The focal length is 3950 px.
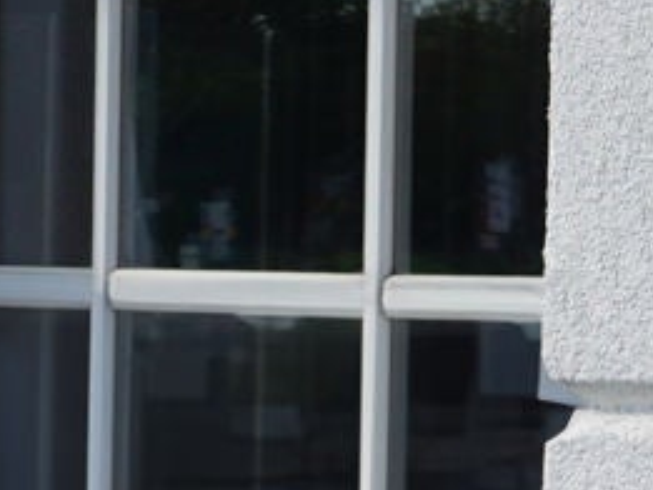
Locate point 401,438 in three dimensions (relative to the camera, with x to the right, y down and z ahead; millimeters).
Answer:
(67, 177, 3640)

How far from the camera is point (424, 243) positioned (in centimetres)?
361

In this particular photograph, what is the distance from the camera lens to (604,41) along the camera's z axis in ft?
8.08

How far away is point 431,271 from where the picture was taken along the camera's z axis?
360 cm

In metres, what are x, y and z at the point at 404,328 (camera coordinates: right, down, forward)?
(0.07, 0.08, 3.62)

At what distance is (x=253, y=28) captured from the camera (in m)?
3.81

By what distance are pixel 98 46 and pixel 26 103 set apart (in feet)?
0.58

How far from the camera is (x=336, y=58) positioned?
12.1ft

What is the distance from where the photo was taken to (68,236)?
161 inches

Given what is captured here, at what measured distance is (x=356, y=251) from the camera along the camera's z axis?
369 cm

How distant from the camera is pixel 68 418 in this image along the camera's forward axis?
4072 mm

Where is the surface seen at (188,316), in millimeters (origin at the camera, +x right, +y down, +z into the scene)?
(-136, 70, 3891)

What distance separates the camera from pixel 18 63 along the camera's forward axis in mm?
4160
